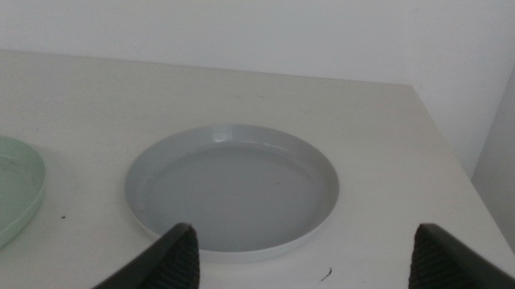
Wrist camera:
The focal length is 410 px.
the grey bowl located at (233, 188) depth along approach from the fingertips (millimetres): 253
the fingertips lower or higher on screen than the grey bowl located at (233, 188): lower
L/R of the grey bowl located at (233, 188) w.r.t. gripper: left
